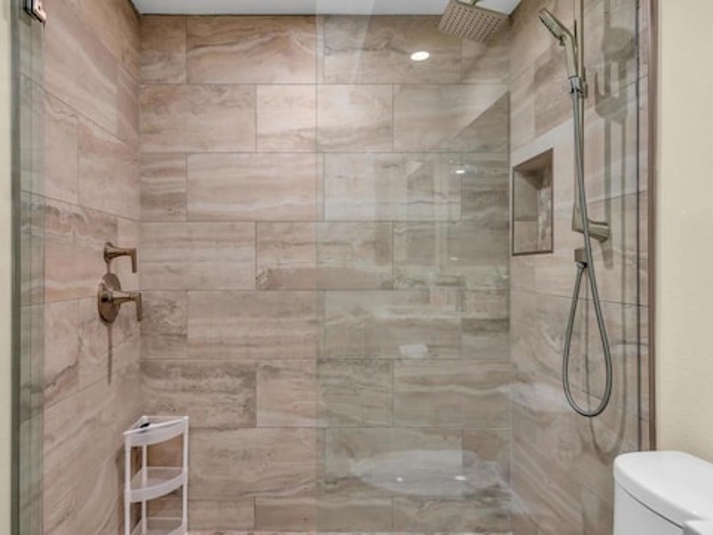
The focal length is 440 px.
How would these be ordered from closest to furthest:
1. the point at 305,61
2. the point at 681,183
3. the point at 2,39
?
1. the point at 2,39
2. the point at 681,183
3. the point at 305,61

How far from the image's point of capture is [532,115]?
121 centimetres

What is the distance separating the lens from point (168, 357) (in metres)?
1.86

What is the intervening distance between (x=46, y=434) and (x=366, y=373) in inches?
34.6

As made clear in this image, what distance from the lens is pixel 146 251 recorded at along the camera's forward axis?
1846 millimetres

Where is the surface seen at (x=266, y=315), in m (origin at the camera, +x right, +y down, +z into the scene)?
(-0.39, 0.21, 1.88)

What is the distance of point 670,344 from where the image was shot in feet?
3.59

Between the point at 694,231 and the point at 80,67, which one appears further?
the point at 80,67

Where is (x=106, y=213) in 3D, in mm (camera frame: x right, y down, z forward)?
(-905, -196, 1524)

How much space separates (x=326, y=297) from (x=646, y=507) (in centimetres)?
83

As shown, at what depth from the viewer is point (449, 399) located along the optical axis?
3.96 feet

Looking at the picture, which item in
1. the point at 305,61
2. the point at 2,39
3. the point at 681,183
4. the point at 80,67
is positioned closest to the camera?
the point at 2,39

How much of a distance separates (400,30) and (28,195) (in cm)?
101

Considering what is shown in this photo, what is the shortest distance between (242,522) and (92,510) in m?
0.65

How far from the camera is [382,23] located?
1.20 metres

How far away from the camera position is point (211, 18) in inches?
73.0

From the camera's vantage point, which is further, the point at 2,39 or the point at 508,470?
the point at 508,470

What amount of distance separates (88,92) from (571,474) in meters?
1.85

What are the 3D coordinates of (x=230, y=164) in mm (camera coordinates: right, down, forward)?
(-545, -445, 1866)

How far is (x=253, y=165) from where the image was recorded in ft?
6.13

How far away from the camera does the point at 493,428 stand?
1.21 meters

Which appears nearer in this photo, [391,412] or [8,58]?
[8,58]

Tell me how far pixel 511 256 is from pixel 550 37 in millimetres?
576
